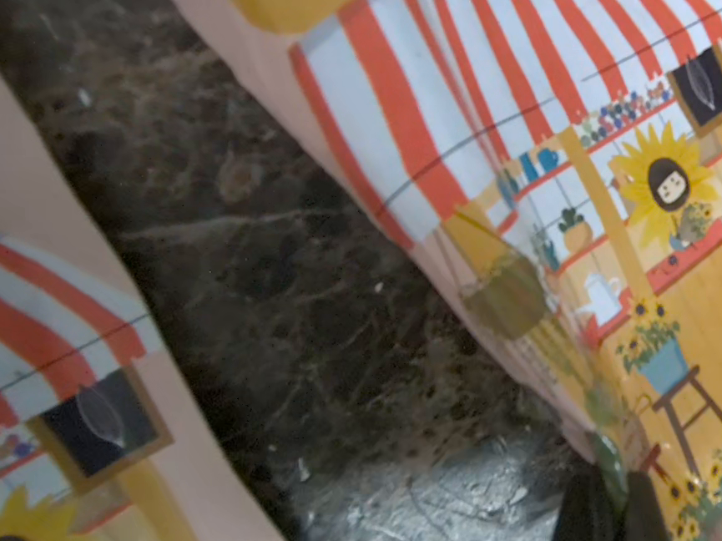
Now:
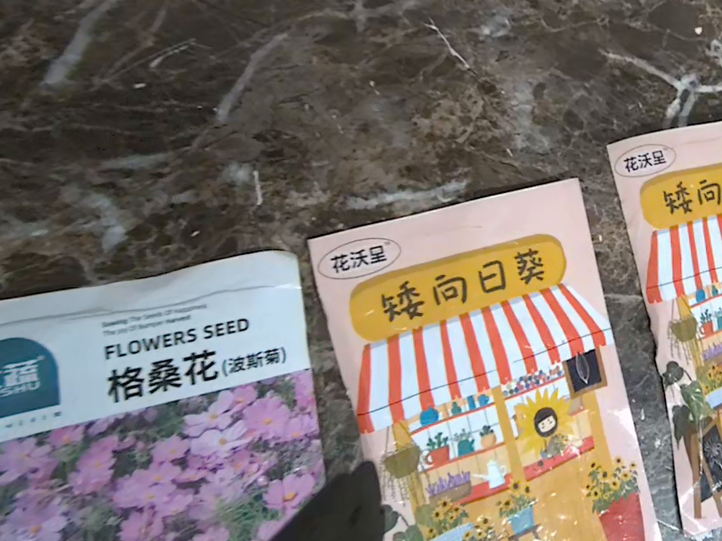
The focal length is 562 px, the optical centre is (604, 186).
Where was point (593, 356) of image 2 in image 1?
[123, 385]
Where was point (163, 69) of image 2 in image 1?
out of view
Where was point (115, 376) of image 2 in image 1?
out of view
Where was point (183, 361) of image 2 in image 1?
out of view
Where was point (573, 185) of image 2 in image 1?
out of view
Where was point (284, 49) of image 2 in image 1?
out of view
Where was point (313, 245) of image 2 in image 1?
out of view
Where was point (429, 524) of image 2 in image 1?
out of view
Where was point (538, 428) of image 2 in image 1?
out of view
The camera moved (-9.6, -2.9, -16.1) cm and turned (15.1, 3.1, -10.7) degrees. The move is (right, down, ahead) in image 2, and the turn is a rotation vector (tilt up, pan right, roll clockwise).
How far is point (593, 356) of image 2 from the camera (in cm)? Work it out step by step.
In image 1: (123, 385)
Lens distortion: small, but non-square pixels can throw off triangulation
Depth by eye ~ 24.9 cm
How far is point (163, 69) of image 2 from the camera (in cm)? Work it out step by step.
In image 1: out of view, so can't triangulate
Depth by eye ~ 21.1 cm
